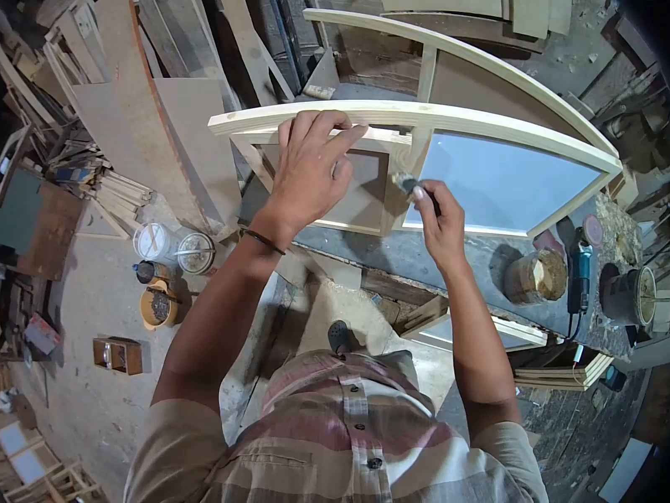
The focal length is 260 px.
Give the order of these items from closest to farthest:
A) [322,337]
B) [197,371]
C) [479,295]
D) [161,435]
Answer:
[161,435] → [197,371] → [479,295] → [322,337]

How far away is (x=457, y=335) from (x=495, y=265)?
34.6 centimetres

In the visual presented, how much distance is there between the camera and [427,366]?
1.189 metres

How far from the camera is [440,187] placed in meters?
0.319

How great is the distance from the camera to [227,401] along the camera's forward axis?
3.244 feet

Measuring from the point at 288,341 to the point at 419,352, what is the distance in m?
0.680

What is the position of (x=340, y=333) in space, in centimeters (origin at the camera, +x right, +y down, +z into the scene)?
(3.4, 41.1, 127.1)

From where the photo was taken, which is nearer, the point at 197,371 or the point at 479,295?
the point at 197,371

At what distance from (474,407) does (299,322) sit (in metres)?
1.105

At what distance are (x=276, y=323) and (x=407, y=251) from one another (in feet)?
3.025

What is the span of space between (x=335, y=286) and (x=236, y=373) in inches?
26.19

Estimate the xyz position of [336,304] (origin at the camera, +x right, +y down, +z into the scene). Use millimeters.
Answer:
(12, 273, 1338)

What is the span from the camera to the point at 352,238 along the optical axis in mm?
636

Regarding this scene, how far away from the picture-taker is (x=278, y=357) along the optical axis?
124.8cm

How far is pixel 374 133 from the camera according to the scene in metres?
0.287

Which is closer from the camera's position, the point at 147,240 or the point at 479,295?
the point at 479,295

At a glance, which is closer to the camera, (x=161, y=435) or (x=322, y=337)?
(x=161, y=435)

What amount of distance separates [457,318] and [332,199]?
9.66 inches

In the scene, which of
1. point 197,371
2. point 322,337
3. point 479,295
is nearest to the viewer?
point 197,371

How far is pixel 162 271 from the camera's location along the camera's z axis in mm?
1085

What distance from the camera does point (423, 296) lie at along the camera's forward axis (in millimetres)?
1098

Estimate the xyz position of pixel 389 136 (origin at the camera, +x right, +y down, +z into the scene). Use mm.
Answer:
(66, -137, 285)

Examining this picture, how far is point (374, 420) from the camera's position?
0.845 ft
